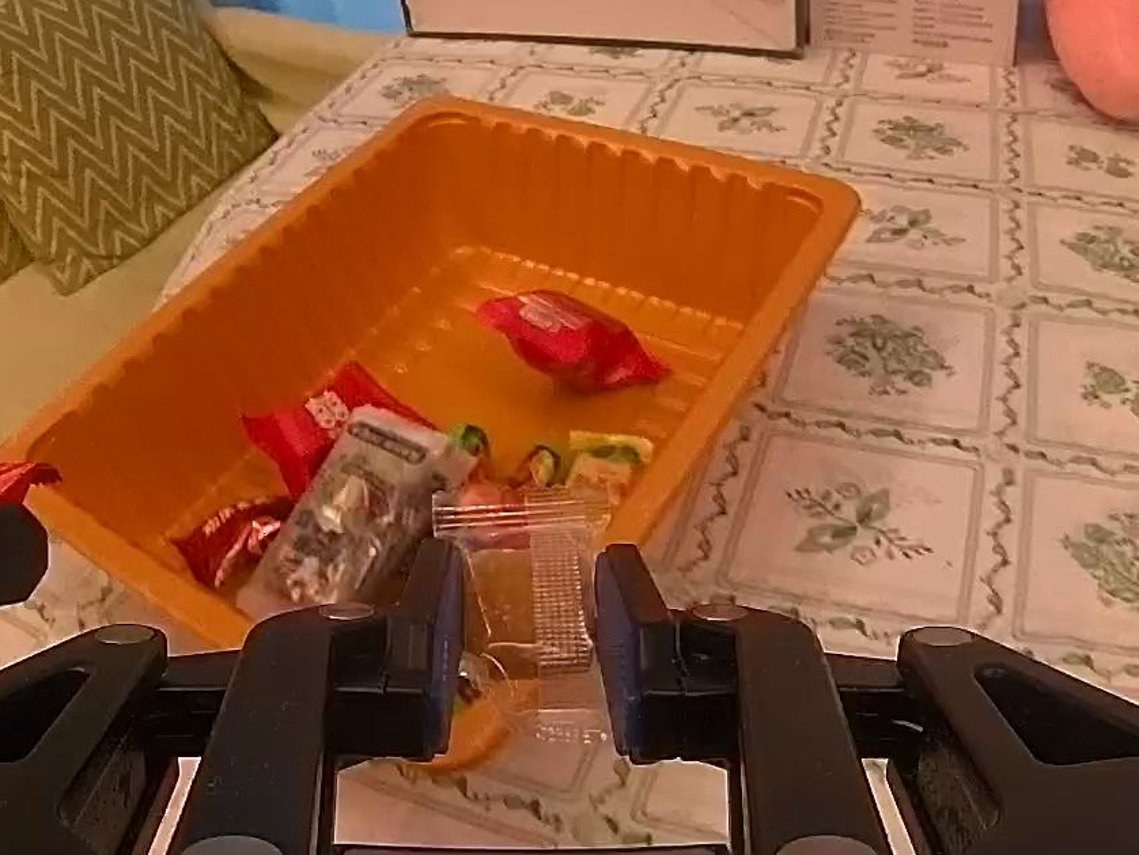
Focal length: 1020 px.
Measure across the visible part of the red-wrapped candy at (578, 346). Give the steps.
Actual span ~ 6.5 cm
Opposite edges: (498, 298), (639, 382)
Apparent span = sqrt((639 - 498)**2 + (382 - 298)**2) = 164 px
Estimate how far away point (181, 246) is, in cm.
114.8
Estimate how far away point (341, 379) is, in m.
0.393
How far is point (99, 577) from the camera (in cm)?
35.4
